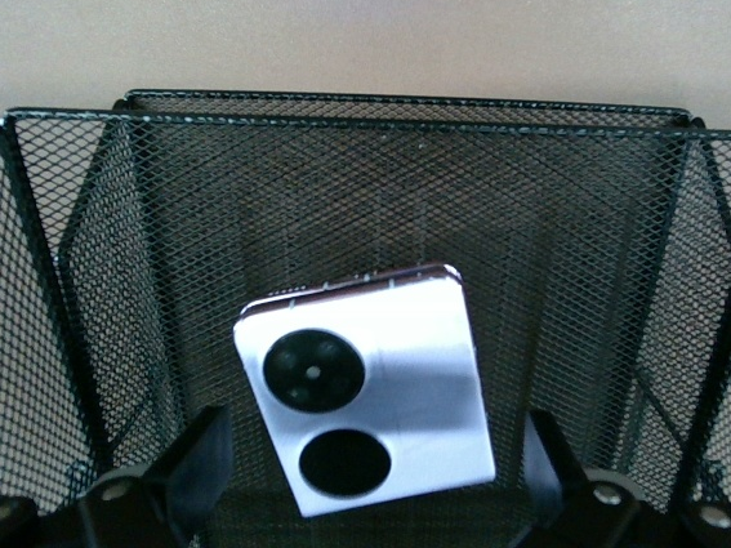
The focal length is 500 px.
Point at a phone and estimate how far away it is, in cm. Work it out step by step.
Pixel: (359, 364)
Endpoints: (261, 410), (476, 368)
Size in the image = √((476 - 261)² + (410 - 368)²) = 219 px
Physical size ≈ 7.1 cm
Distance = focal length · physical size / size in the image = 500 · 7.1 / 219 = 16.2 cm
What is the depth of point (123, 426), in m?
0.207
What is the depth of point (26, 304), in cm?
22.9
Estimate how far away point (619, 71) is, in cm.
21.1
